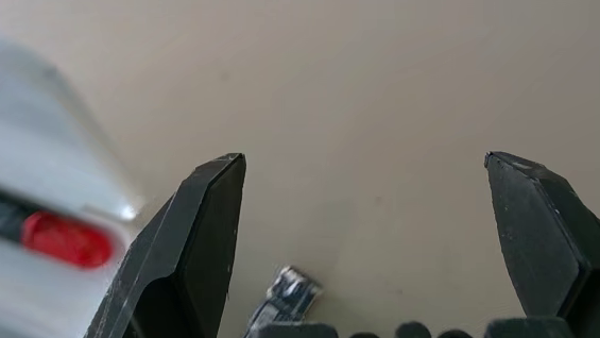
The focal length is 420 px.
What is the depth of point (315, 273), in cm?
17.8
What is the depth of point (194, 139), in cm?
20.7
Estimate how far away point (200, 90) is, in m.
0.22
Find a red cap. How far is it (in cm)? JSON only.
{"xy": [65, 239], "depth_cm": 17.5}
